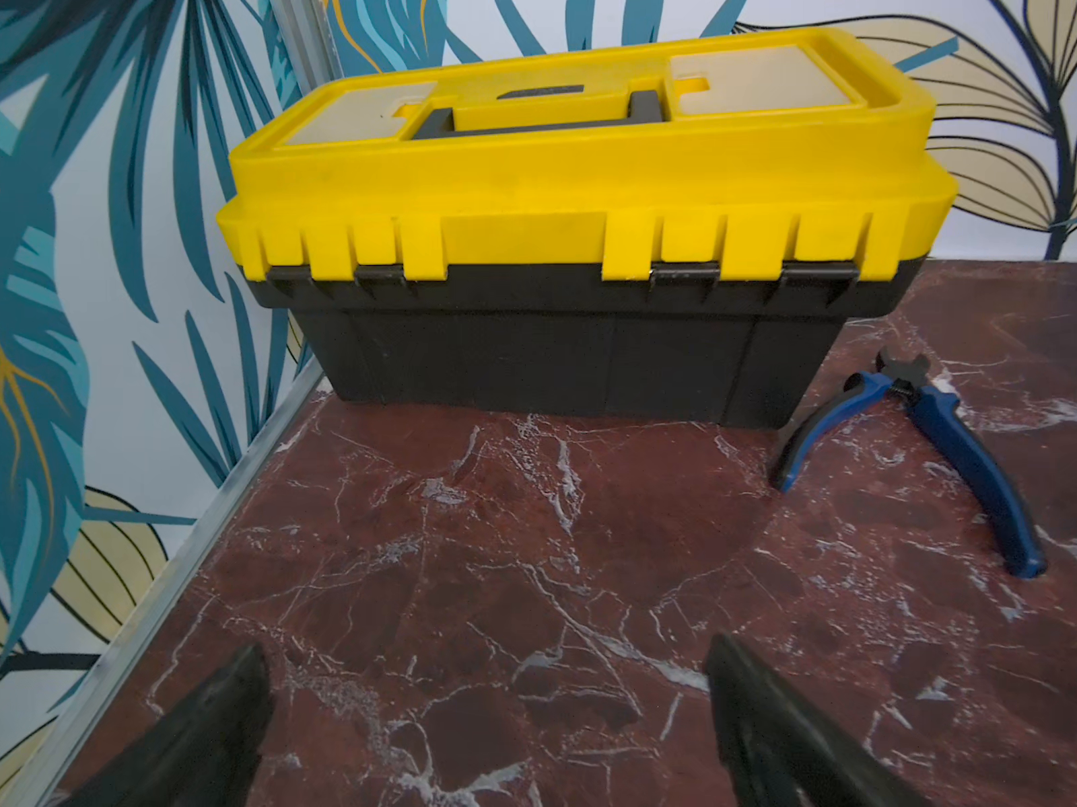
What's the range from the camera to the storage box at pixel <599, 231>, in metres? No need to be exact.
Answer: 0.21 metres.
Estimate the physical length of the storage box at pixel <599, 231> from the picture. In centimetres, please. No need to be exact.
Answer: 33 centimetres.
